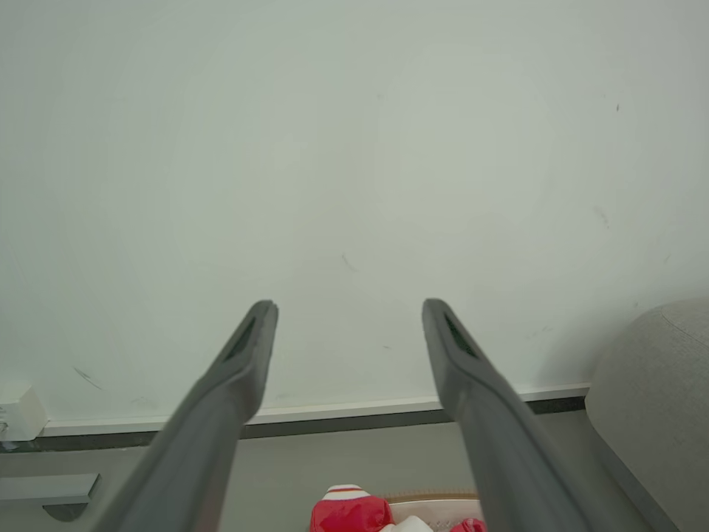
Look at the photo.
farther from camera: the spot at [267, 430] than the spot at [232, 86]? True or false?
true
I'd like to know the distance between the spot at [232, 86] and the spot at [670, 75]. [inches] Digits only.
24.7
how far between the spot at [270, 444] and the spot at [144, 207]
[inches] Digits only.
19.4
